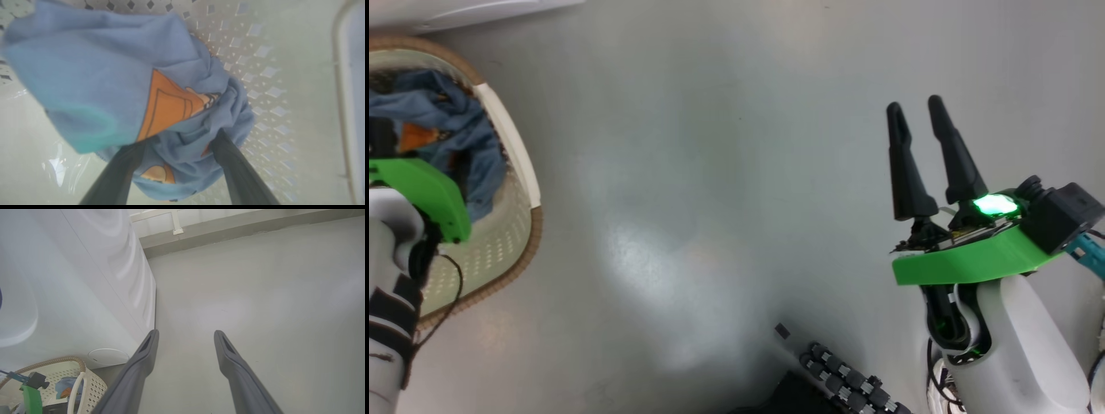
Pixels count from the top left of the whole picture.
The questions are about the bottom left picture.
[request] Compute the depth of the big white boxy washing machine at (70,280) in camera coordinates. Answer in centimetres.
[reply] Approx. 22.2 centimetres
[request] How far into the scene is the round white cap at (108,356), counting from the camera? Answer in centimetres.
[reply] Approx. 41.2 centimetres
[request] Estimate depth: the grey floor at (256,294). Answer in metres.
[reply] Approx. 0.566 metres
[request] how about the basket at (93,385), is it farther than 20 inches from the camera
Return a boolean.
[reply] False
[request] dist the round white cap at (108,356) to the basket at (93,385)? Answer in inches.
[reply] Approx. 3.3 inches
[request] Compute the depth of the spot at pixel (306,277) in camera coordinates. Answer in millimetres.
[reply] Approx. 566 millimetres
